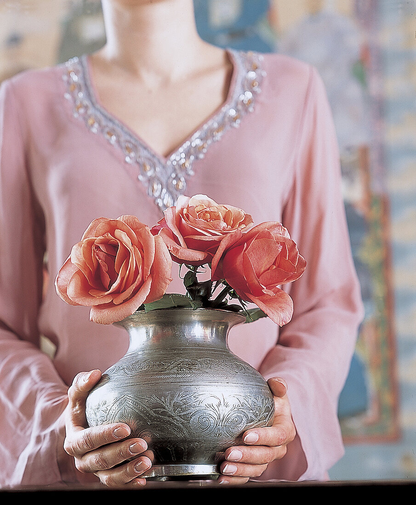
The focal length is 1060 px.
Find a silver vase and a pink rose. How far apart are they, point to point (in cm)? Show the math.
Silver vase: pixel (182, 391), depth ≈ 87.6 cm
Pink rose: pixel (115, 269), depth ≈ 89.5 cm
Offset in the image plane ≈ 11.6 cm
Depth offset = 89.5 − 87.6 = 1.9 cm
Distance = √(offset in the image plane² + depth offset²) = √(11.6² + 1.9²) = 11.8 cm
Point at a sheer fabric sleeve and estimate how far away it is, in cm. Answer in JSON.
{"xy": [318, 298], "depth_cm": 119.7}
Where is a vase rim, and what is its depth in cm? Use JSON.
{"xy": [182, 309], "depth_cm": 92.2}
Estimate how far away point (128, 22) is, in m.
1.238
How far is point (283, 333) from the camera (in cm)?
118.7
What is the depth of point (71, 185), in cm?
118.2
